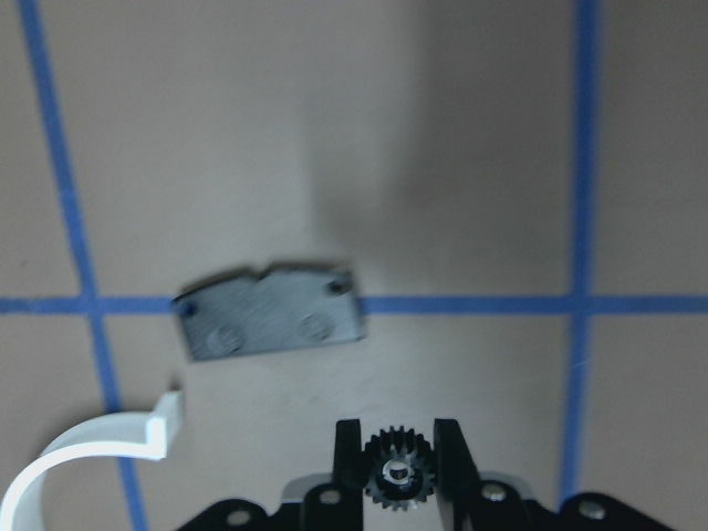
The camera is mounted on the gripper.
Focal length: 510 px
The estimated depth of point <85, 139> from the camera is 9.4 in.
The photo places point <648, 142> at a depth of 8.8 in.
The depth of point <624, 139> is 8.8 in.
